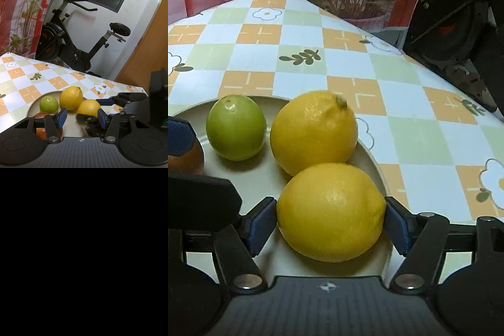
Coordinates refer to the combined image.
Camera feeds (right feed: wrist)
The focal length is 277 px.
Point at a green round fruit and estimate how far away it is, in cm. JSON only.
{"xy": [235, 127], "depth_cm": 17.4}
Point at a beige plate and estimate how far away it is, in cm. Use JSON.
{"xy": [363, 160], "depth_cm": 18.7}
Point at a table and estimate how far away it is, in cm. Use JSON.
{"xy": [422, 130], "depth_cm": 24.7}
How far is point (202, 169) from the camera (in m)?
0.163
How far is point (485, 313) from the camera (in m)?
0.039
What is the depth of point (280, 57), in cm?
29.7
